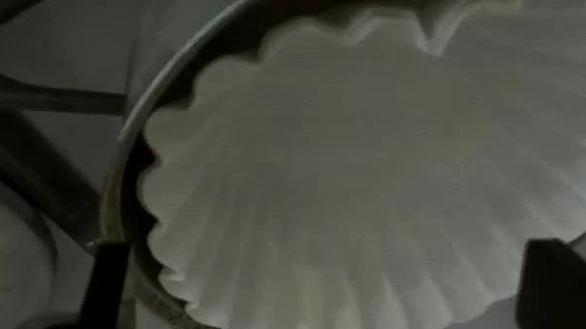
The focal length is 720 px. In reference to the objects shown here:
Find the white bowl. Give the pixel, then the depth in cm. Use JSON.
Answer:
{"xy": [389, 180], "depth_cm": 23.3}

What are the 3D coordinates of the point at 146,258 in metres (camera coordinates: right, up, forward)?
(-0.043, -0.028, 0.208)

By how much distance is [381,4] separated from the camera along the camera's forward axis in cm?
16.9

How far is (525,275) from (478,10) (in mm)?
61

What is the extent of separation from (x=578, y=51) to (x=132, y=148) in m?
0.120

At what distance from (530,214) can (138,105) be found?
0.138m

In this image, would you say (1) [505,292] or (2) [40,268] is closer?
(1) [505,292]

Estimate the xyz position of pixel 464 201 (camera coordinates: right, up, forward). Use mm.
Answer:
(54, -12, 242)

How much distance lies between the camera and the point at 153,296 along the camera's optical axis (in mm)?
218

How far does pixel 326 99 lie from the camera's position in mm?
201

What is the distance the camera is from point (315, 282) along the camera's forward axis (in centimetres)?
24.3

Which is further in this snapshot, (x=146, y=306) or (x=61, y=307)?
(x=61, y=307)

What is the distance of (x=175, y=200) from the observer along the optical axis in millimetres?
193

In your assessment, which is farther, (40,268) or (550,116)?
(40,268)

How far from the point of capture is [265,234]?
22.7 cm

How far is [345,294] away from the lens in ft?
0.809

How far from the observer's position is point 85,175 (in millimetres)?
298
